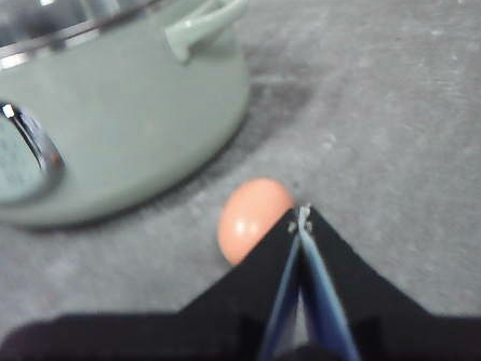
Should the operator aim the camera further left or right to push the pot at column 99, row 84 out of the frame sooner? right
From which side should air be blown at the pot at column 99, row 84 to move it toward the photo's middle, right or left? left
